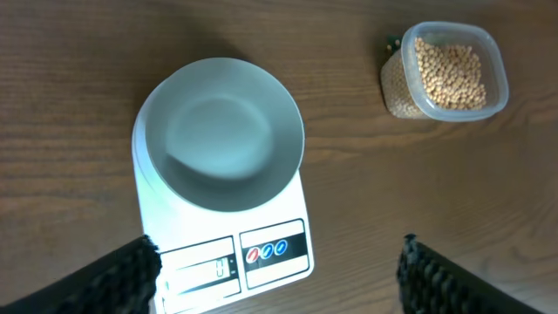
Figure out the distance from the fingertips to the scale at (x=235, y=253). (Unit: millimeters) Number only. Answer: 182
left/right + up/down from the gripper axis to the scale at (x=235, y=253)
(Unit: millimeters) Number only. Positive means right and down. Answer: (-42, 124)
